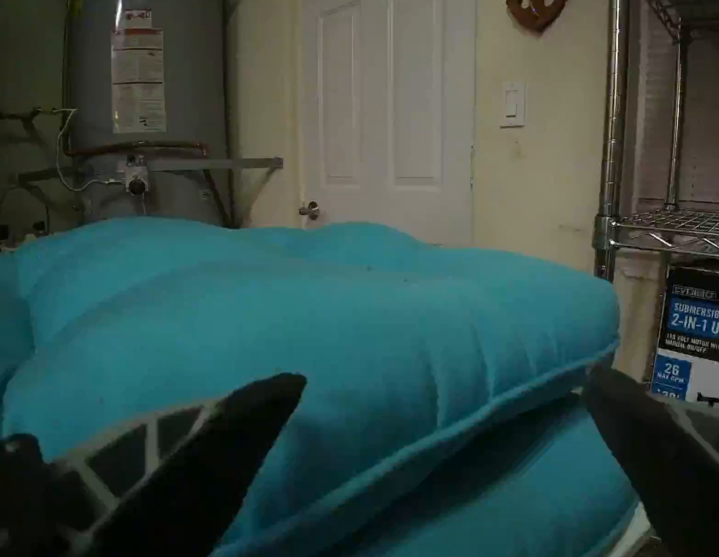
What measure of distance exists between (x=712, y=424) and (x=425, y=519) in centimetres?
15.7

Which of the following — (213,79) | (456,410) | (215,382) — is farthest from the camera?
(213,79)

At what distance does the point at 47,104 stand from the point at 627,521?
2321mm

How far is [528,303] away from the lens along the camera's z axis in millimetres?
242

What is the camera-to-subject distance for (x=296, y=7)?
1621 millimetres

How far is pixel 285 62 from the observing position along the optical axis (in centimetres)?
168.8

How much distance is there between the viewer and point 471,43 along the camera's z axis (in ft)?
3.695

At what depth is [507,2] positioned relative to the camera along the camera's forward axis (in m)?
1.003

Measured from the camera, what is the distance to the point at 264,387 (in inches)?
4.11

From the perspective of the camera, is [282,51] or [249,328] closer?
[249,328]

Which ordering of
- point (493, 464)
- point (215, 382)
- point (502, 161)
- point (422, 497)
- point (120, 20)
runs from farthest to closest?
point (120, 20), point (502, 161), point (493, 464), point (422, 497), point (215, 382)

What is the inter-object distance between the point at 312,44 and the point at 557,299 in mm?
1614

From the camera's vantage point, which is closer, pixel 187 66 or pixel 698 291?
pixel 698 291

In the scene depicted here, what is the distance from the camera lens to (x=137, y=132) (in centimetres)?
162.6

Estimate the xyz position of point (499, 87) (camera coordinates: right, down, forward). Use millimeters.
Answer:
(348, -493, 1078)

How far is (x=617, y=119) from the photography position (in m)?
0.456

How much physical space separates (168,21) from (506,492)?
6.339ft

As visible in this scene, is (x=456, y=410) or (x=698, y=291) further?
(x=698, y=291)

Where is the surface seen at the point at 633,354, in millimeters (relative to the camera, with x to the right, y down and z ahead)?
(616, 179, 915)

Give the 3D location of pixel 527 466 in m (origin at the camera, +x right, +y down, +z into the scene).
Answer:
(0.095, 0.110, 0.242)

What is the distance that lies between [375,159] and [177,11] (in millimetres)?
979

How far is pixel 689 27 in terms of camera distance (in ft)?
2.207

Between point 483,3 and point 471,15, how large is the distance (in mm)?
51
